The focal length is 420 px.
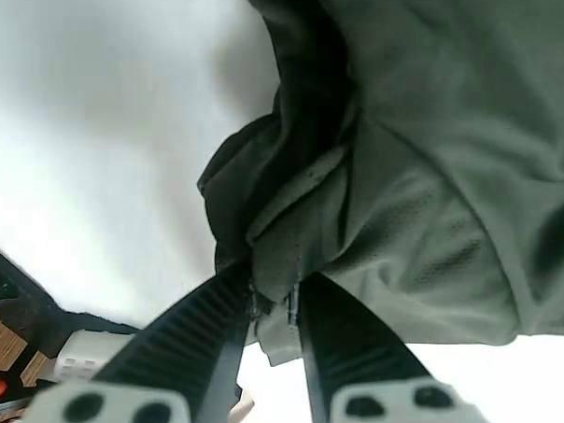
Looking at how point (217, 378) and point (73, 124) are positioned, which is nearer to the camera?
point (217, 378)

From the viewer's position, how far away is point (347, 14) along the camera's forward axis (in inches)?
4.43

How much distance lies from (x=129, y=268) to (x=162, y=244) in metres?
0.025

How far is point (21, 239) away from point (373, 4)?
0.179 m

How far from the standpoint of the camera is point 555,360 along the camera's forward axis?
19.1 centimetres

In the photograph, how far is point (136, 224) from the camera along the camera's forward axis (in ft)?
0.590

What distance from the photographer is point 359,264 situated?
14.1 cm

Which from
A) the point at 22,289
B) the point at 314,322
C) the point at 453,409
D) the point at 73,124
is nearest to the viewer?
the point at 453,409

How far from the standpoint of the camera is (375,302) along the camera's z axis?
157 millimetres

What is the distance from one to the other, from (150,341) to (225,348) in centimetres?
1.6

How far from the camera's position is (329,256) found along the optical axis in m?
0.133

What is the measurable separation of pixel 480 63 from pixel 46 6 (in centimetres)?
13.1

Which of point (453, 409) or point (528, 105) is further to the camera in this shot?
point (528, 105)

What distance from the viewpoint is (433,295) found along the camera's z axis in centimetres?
15.2

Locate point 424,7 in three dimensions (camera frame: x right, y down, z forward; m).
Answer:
(0.038, -0.054, 0.110)

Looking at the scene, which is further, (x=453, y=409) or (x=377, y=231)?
(x=377, y=231)

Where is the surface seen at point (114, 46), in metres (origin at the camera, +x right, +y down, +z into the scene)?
(-0.053, -0.052, 0.136)

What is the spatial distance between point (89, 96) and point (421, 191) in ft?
0.384

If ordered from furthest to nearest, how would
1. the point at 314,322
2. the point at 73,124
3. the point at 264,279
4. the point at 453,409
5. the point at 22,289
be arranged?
the point at 22,289, the point at 73,124, the point at 264,279, the point at 314,322, the point at 453,409

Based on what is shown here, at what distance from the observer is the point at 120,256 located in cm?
19.2

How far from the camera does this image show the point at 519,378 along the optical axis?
7.97 inches

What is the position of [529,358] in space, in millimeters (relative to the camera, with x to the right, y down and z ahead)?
(115, 68, 193)

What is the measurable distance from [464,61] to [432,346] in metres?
0.135
